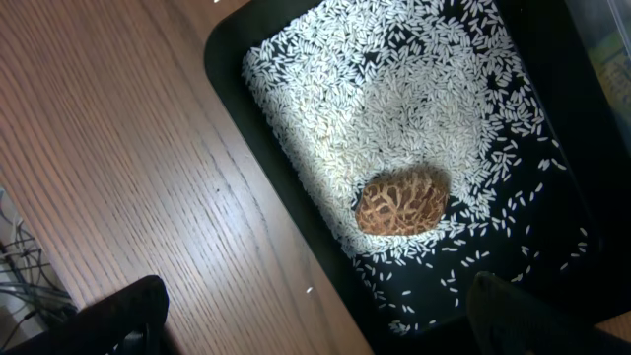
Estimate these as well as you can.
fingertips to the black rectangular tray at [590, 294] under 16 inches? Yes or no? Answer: Yes
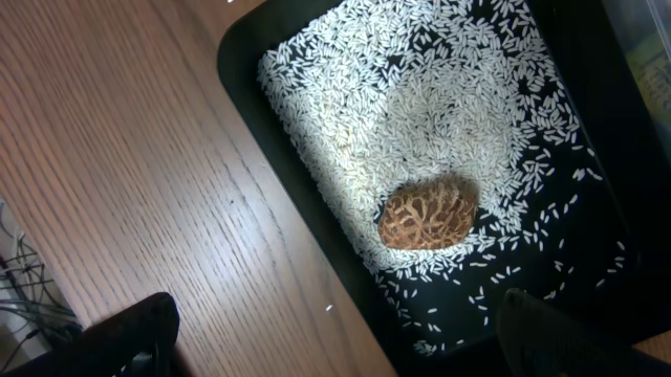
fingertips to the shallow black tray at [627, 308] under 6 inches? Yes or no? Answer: No
